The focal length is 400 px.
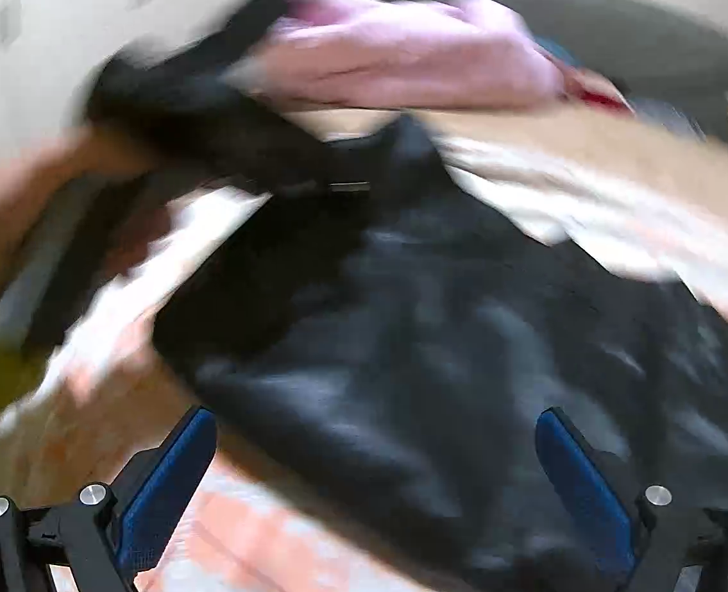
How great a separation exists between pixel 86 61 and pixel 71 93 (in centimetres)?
17.9

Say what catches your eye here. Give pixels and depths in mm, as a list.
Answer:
- jacket [508,342]: 224 mm

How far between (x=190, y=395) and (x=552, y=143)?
31.97 inches

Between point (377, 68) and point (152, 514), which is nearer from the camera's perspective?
point (152, 514)

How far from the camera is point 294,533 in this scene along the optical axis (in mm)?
162

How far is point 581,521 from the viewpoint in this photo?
73 mm

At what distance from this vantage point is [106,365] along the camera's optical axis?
24.4 cm

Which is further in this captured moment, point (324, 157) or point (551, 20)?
point (551, 20)

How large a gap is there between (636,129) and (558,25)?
0.84 metres

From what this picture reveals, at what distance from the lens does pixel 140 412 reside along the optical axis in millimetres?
215

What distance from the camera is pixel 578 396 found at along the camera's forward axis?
0.19 meters

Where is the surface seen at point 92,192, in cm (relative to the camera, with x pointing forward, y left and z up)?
(12.9, 11.2, 4.2)

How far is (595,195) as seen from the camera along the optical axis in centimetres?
45.4

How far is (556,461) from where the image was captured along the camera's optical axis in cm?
9.2

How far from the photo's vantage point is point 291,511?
6.65 inches

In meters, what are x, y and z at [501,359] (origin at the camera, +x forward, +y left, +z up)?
(0.214, -0.078, -0.036)

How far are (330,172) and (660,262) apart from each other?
39.0cm

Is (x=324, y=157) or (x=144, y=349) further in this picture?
(x=144, y=349)
